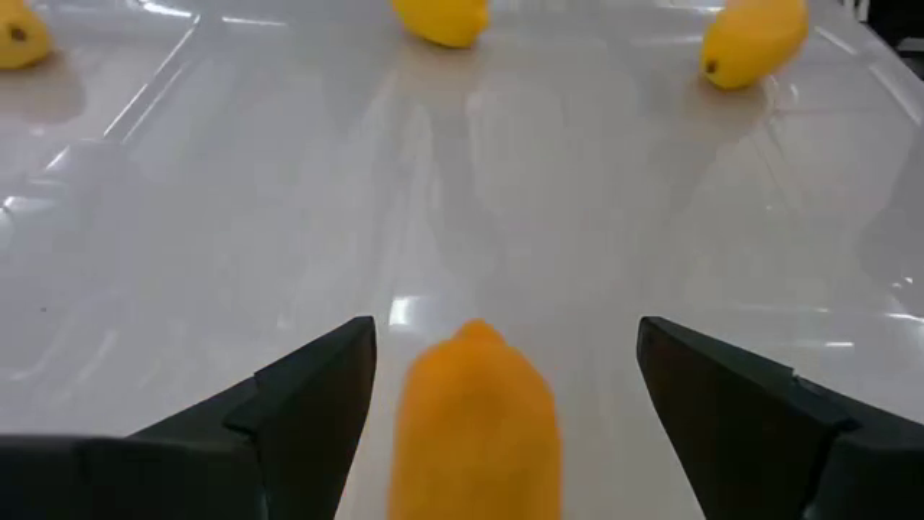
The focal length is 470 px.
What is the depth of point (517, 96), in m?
0.292
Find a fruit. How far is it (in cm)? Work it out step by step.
Position in the image: (480, 423)
Endpoints: (396, 419), (556, 419)
Size in the image = 556 − 396 = 160 px
Real size ≈ 4.3 cm
Depth = focal length × real size / size in the image = 470 × 4.3 / 160 = 12.6 cm
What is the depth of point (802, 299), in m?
0.202
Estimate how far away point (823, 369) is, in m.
0.182
